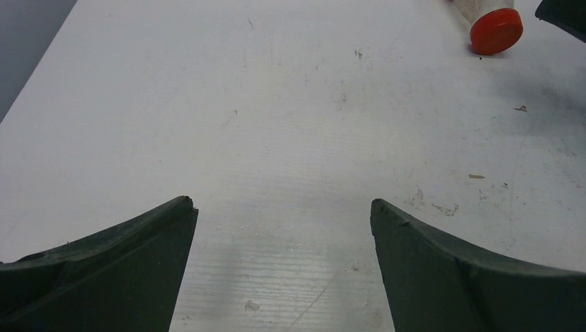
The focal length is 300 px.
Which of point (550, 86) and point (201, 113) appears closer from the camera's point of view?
point (201, 113)

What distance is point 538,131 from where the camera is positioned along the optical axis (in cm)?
25.5

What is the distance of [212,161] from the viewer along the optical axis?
0.772 feet

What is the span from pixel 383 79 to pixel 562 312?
26.1cm

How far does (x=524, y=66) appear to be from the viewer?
0.292 m

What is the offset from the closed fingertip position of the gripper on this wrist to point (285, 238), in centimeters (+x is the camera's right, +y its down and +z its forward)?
(0.1, 3.1, 5.9)

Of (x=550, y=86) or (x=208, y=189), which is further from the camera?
(x=550, y=86)

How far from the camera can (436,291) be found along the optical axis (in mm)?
80

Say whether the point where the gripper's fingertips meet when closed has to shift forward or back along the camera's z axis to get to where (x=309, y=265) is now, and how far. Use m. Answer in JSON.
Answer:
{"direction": "forward", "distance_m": 0.050}

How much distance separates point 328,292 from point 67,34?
13.78 inches

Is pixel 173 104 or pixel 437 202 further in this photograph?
pixel 173 104

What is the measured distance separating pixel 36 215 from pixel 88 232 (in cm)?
4.3

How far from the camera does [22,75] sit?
0.937 feet

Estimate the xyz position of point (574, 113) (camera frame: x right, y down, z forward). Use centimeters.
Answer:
(25.4, -5.0, 26.5)

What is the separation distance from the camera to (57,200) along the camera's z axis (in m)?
0.218

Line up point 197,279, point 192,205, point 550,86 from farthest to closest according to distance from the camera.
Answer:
1. point 550,86
2. point 197,279
3. point 192,205

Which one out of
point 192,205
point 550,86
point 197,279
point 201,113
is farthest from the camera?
point 550,86

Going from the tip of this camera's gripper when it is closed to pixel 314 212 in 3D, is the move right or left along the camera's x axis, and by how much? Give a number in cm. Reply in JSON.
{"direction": "right", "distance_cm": 2.2}

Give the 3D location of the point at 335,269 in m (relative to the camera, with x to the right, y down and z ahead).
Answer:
(0.029, 0.066, 0.199)

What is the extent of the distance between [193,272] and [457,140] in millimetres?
230

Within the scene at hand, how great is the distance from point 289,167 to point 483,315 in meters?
0.182

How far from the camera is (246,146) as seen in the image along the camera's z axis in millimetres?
242

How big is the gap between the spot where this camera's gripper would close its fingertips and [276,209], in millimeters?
70

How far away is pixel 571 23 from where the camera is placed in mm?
205

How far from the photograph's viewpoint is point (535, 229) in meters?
0.214

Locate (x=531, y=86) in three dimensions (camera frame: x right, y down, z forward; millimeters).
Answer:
(227, -79, 280)

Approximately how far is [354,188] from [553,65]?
0.824ft
